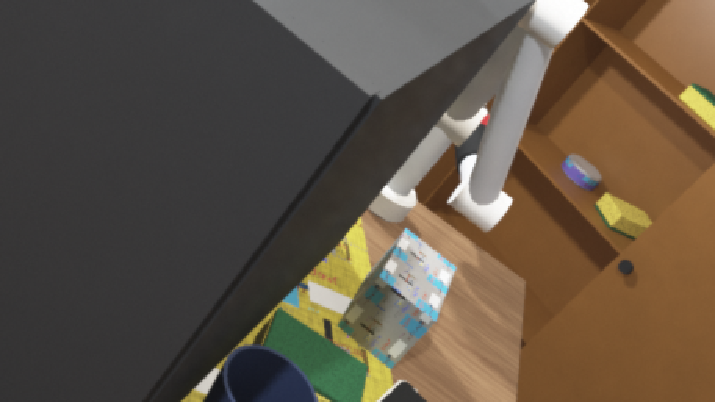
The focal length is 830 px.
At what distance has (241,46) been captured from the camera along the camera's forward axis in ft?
1.177

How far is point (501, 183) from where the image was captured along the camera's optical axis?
99.5 centimetres

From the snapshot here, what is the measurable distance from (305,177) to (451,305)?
2.082 feet

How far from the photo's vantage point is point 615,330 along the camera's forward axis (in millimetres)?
1682

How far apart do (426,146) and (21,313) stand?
1.997 feet

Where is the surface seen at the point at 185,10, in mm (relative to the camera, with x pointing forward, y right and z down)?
(363, -77, -85)

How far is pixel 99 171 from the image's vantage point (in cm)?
40.7

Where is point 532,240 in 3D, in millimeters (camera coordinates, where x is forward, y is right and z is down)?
(2006, 407, 89)

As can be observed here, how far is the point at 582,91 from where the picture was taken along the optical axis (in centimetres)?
192.2

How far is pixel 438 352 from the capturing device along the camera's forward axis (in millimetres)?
891

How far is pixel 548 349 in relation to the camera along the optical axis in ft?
5.806

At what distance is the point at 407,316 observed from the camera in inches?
31.10

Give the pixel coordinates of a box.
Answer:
(398, 299)
